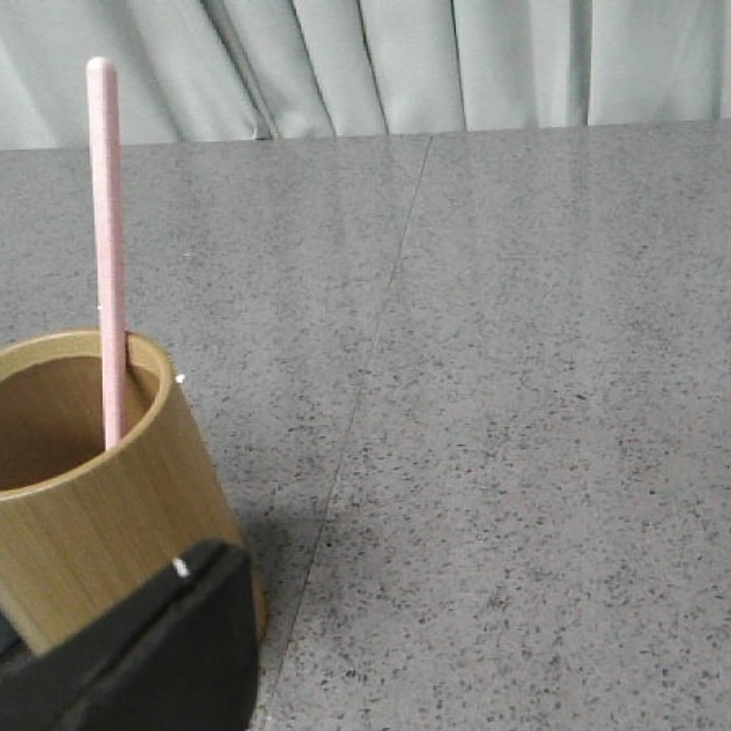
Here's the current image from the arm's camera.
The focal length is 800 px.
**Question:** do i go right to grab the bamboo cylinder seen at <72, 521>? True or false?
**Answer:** false

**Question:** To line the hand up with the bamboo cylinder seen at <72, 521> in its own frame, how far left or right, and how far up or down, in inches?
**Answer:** left 4.8 inches, down 2.0 inches

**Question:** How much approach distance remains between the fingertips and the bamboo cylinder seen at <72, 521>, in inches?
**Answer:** around 4.1 inches

